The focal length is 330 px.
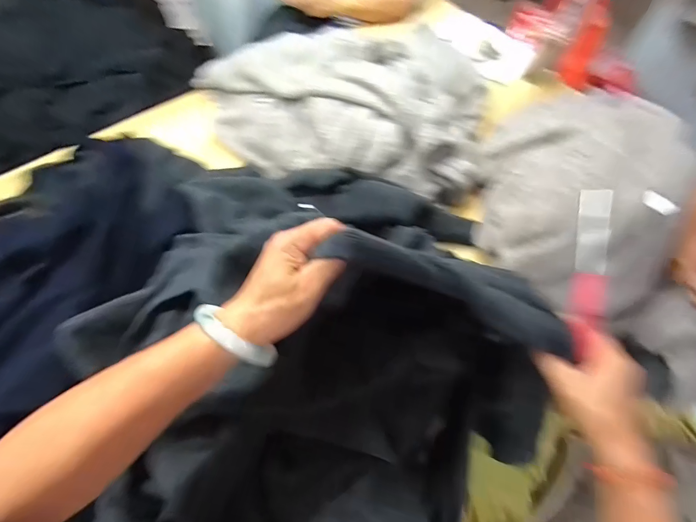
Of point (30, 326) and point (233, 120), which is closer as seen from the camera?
point (30, 326)

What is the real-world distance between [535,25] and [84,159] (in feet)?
4.207

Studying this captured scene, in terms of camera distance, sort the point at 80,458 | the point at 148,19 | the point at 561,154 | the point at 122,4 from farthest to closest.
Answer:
the point at 148,19
the point at 122,4
the point at 561,154
the point at 80,458

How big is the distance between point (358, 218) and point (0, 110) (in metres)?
1.387

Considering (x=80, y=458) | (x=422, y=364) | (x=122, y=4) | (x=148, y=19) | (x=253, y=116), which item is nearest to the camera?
(x=80, y=458)

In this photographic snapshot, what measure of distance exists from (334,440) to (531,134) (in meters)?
0.688

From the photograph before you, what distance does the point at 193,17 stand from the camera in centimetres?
153.5

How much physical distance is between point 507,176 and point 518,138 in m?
0.093

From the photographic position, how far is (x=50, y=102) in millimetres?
1164

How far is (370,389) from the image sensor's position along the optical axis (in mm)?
333

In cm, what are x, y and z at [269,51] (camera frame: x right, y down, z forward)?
(-17.4, -46.6, 72.6)

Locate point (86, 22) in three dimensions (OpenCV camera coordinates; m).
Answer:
(-0.956, -0.871, 1.192)

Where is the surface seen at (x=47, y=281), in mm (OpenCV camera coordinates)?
(-369, 26, 401)

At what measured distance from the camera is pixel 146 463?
1.274 feet

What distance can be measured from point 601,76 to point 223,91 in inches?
48.97

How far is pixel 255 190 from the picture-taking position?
0.607m

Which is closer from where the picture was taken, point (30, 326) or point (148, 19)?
point (30, 326)

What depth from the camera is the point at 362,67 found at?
67.2cm

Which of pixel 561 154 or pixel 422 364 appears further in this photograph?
pixel 561 154

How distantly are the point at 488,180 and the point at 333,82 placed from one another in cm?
38.2

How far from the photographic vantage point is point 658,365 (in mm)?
764

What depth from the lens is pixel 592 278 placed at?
1.113 ft

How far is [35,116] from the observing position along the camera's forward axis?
45.99 inches
